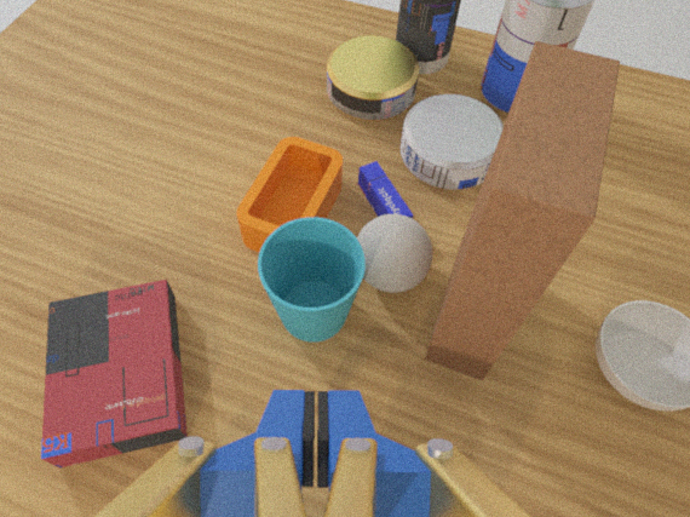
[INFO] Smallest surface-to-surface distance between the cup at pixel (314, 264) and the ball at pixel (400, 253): 0.9 cm
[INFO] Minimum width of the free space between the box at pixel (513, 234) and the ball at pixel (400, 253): 1.6 cm
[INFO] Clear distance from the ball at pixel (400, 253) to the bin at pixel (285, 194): 3.6 cm
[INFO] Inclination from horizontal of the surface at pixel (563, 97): 0 deg
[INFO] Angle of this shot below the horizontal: 60 deg
